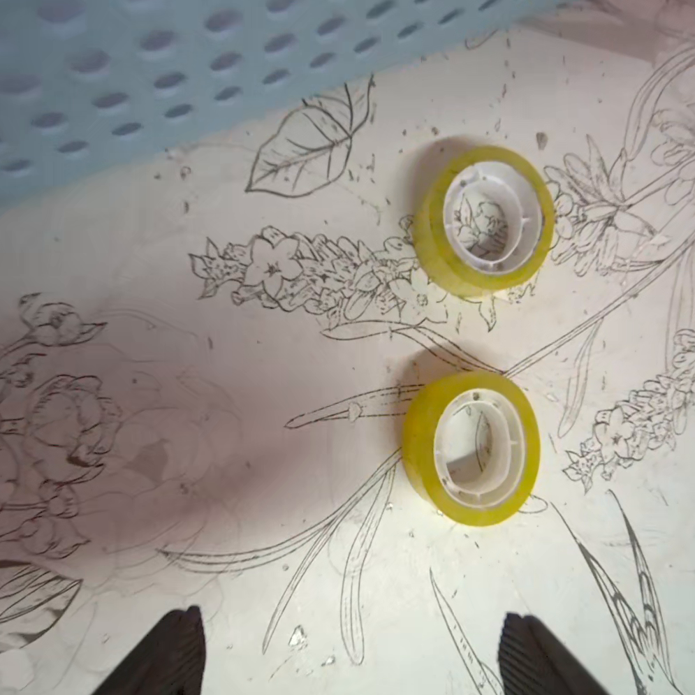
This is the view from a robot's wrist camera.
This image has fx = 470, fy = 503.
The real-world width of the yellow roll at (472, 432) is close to 5 centimetres.
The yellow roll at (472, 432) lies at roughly 17 centimetres from the camera.
